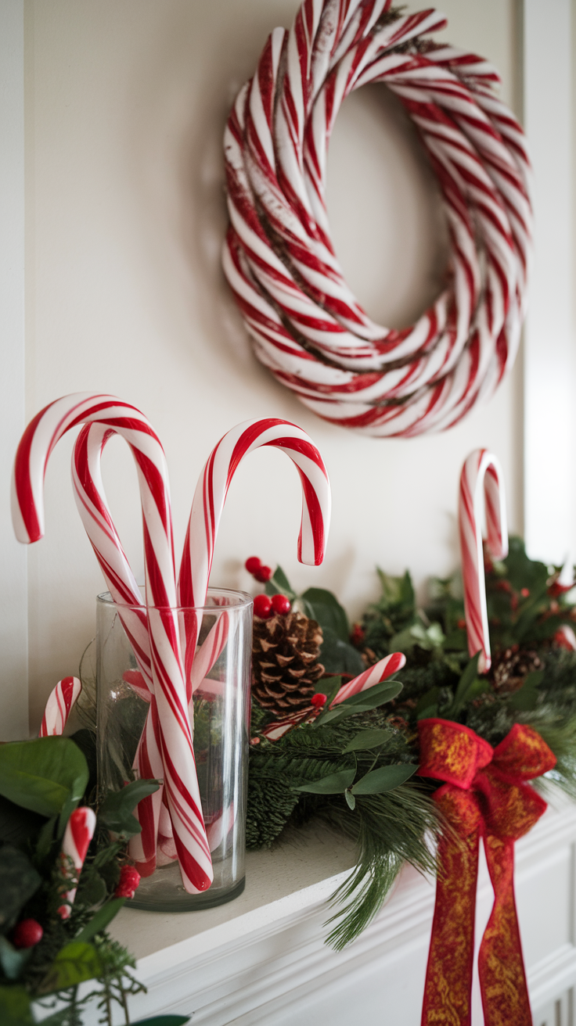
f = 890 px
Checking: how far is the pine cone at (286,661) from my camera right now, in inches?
21.4
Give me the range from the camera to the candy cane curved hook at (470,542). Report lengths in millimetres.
637
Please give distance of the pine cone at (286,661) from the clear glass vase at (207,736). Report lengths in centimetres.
11.3
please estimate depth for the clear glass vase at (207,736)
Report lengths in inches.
17.3
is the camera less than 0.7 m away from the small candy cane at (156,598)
Yes.
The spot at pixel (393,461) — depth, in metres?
0.750
